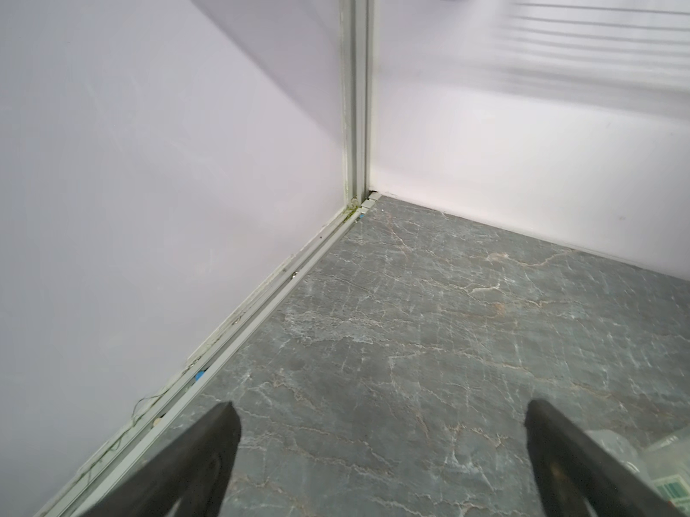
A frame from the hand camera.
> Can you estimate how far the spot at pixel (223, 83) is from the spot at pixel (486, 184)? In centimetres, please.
About 36.4 cm.
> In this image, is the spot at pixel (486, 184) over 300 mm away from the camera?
yes
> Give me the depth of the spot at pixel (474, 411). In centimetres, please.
Around 23.6 cm.
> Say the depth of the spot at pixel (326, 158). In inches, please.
I'd estimate 17.6 in.
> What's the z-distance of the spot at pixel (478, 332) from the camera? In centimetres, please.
29.1 cm from the camera.
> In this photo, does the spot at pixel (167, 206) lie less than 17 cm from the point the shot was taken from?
no
